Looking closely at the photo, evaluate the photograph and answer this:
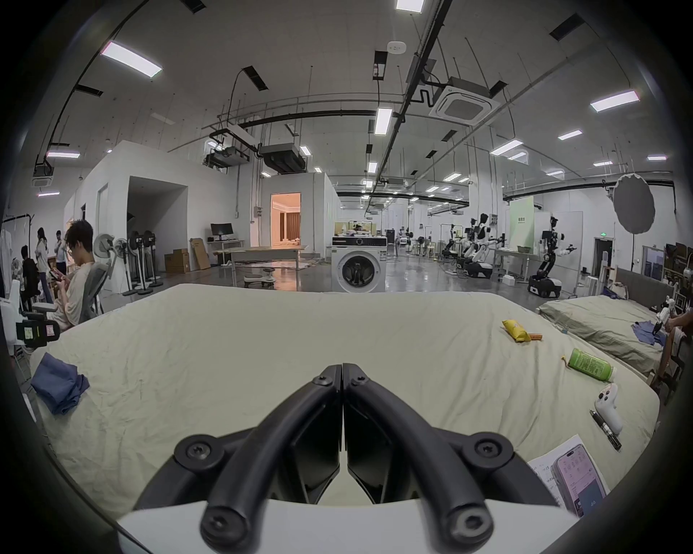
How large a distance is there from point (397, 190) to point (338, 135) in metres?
3.51

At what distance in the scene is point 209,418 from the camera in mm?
252

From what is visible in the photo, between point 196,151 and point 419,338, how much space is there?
32.499 feet

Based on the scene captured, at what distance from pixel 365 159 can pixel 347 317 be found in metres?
9.60

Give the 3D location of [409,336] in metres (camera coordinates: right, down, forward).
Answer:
(0.188, 0.177, 0.580)

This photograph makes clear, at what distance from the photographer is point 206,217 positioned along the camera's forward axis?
501.0cm

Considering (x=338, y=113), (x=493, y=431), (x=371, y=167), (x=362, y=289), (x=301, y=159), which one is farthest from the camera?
(x=371, y=167)

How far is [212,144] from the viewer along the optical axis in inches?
228.86

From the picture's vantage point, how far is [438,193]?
25.935ft

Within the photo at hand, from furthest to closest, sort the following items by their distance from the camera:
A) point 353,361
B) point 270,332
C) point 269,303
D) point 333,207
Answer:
point 333,207
point 269,303
point 270,332
point 353,361

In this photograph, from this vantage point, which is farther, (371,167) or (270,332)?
(371,167)

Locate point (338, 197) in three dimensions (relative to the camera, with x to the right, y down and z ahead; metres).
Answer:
(-0.345, -3.484, 8.478)

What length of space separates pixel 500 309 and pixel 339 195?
28.176ft

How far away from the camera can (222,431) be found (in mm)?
233

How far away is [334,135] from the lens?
7.24 m

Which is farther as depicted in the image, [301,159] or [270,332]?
[301,159]

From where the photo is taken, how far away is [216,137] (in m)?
4.20

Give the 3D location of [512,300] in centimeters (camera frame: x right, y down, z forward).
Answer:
(271.7, 37.1, 263.3)

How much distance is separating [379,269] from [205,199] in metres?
5.69

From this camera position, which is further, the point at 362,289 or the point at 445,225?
the point at 445,225

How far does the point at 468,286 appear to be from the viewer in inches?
141.07

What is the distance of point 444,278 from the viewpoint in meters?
4.31

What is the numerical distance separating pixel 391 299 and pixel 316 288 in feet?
8.28
